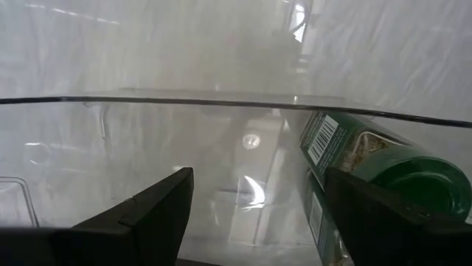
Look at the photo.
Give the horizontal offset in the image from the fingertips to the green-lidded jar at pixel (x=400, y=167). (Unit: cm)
5.9 cm right.
